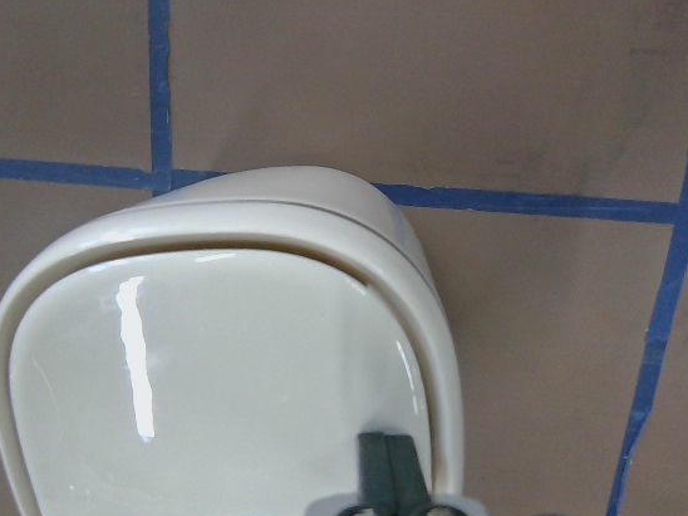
The depth of pixel 525,406 is thirty centimetres.
The estimated depth of pixel 682,275 from the camera is twenty-seven centimetres.
The camera is separated from pixel 148,478 by sixteen centimetres.
The camera sees pixel 21,393 at a depth of sixteen centimetres.
